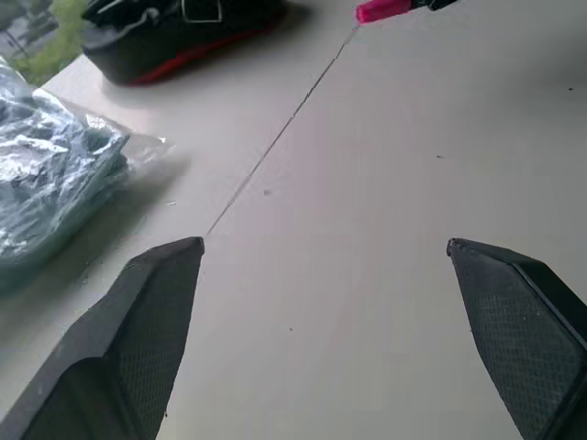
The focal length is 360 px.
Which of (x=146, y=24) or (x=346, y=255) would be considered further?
(x=146, y=24)

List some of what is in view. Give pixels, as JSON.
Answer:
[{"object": "cap", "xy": [381, 10]}]

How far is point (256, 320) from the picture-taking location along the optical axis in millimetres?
188

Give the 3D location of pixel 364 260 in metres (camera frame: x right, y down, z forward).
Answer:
(0.038, 0.021, 0.193)

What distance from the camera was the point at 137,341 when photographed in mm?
63

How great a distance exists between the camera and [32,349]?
218 mm

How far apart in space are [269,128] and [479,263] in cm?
23.5

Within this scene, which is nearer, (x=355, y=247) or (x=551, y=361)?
(x=551, y=361)

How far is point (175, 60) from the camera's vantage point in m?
0.401

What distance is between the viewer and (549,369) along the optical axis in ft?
0.204

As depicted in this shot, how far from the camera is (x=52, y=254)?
266mm

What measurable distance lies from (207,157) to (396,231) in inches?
6.61

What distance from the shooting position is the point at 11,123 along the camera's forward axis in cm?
28.0

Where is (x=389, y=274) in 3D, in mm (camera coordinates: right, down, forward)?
(48, 27, 183)

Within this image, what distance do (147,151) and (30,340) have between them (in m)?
0.165

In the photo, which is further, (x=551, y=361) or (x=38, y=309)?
(x=38, y=309)

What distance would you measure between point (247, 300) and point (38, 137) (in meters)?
0.217

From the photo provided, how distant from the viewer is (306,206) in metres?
0.231
